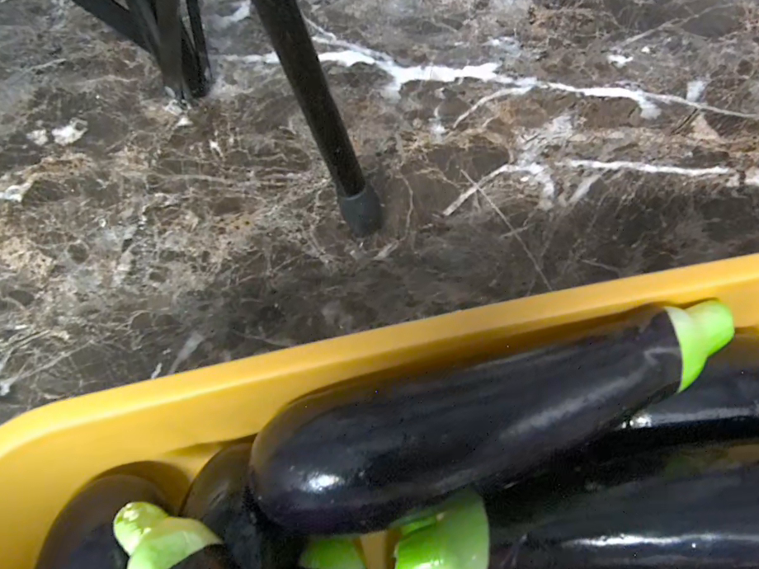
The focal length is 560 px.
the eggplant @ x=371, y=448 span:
15 centimetres
